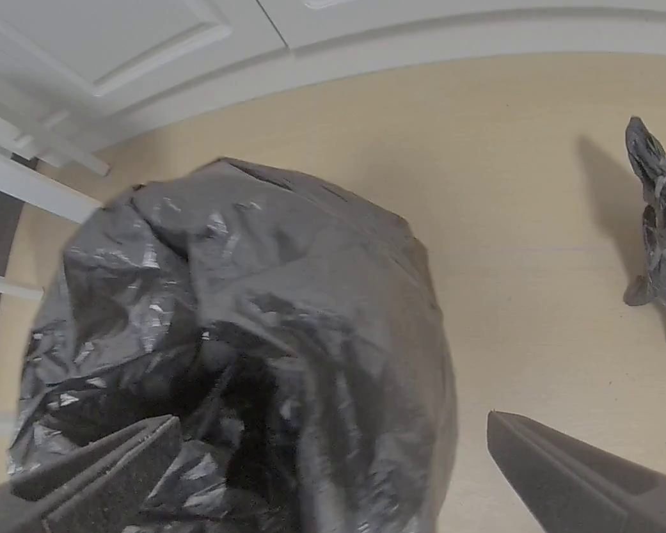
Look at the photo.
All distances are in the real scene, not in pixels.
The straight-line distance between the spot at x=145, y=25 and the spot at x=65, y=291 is 37.5 centimetres.
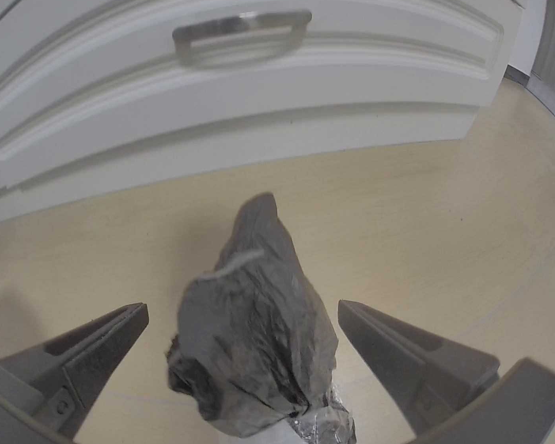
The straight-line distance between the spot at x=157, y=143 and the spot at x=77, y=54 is 12.5 centimetres.
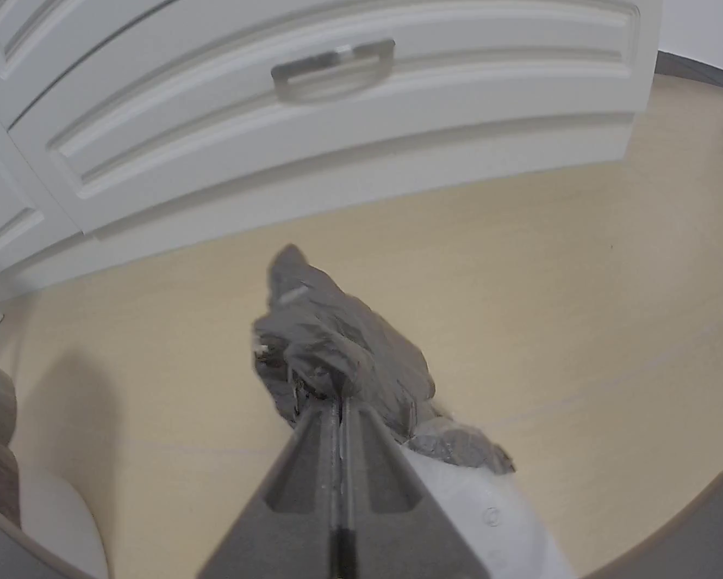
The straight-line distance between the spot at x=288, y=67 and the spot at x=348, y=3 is 7.4 centimetres.
